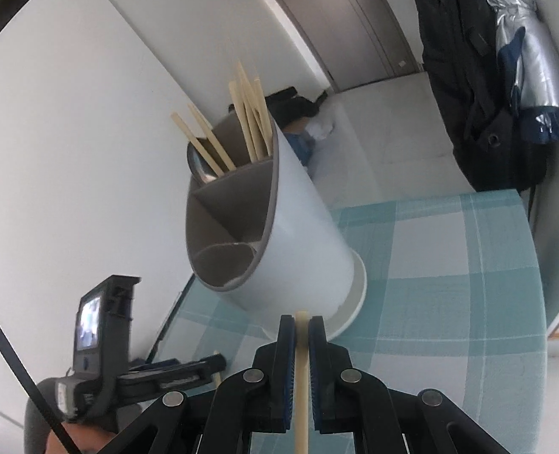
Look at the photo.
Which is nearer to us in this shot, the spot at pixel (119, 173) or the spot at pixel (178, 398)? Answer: spot at pixel (178, 398)
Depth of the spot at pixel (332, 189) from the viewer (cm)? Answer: 112.0
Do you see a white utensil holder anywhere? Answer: Yes.
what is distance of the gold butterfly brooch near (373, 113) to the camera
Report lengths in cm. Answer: Can't see any gold butterfly brooch.
